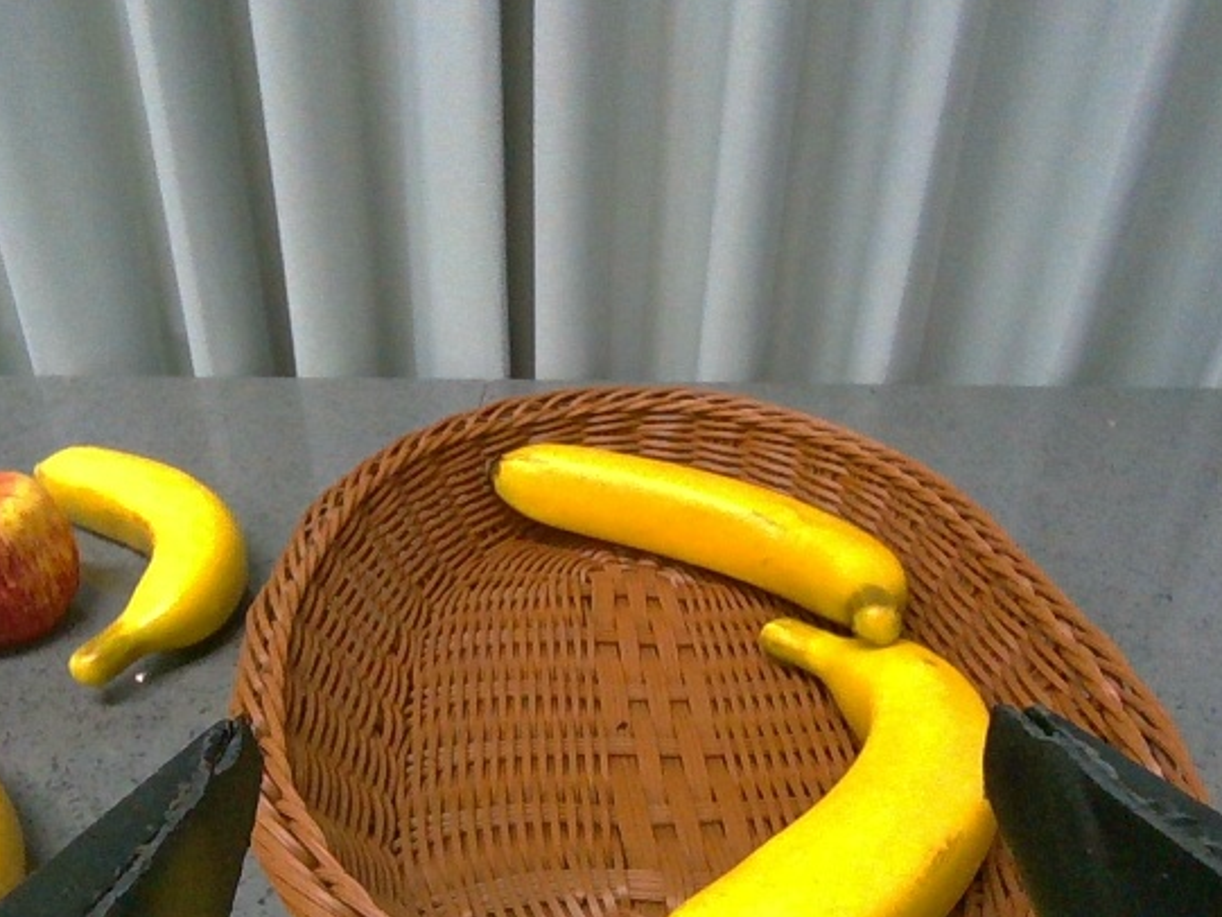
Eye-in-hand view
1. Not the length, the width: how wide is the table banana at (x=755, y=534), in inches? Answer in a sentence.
To grasp the table banana at (x=755, y=534), the gripper must open about 1.5 inches.
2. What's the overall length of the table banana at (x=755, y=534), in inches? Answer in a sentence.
The physical length of the table banana at (x=755, y=534) comes to roughly 6.9 inches.
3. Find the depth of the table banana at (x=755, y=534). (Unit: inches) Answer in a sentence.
The photo places the table banana at (x=755, y=534) at a depth of 14.1 inches.
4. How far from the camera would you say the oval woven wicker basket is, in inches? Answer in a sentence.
The estimated depth of the oval woven wicker basket from the camera is 12.3 inches.
